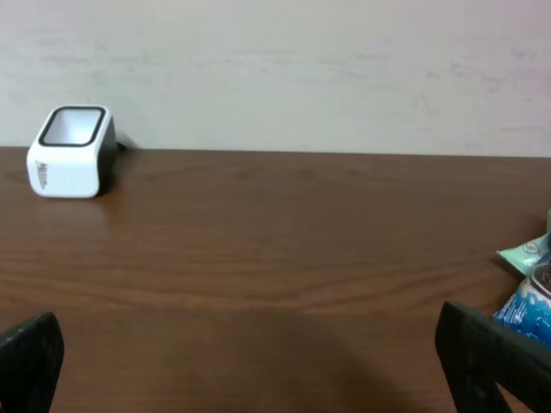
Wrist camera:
Along the approach direction, how far must the gripper still advance to reach the pale green wipes packet at (524, 256)?
Answer: ~22.8 cm.
Along the approach direction, how far must the gripper still advance to reach the blue packet at (544, 311)?
Answer: ~15.3 cm.
Along the approach direction, how far must the gripper still advance to reach the white barcode scanner at (72, 153)?
Answer: ~36.3 cm.
For the white barcode scanner at (72, 153), what's the left/right correction for the gripper?
Answer: Left 20.7 cm.
Lateral shift needed to align the end effector with the pale green wipes packet at (524, 256)?
Answer: Right 26.7 cm.
how far sideways is the blue packet at (544, 311) from the tool tip
Answer: Right 23.2 cm.
